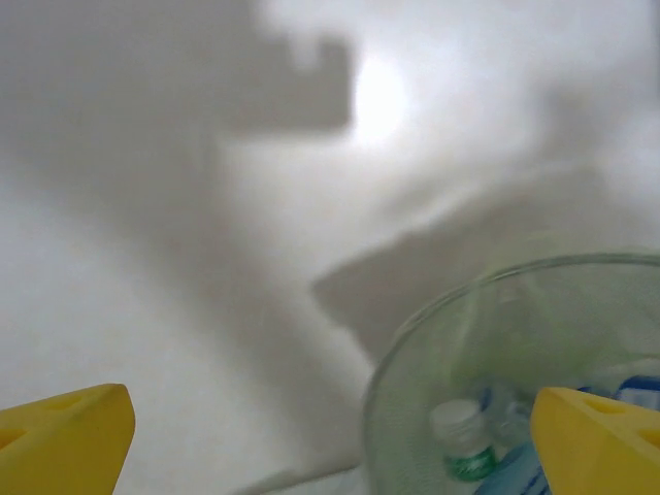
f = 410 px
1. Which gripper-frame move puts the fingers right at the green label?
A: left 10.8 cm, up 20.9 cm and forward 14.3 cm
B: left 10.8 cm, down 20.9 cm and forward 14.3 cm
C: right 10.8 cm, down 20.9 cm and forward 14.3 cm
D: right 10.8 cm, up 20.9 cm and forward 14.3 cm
C
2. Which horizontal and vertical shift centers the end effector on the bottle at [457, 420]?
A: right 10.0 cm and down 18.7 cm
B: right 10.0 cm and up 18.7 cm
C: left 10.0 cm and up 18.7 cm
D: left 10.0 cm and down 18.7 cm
A
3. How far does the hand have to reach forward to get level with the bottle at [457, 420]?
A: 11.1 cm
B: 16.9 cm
B
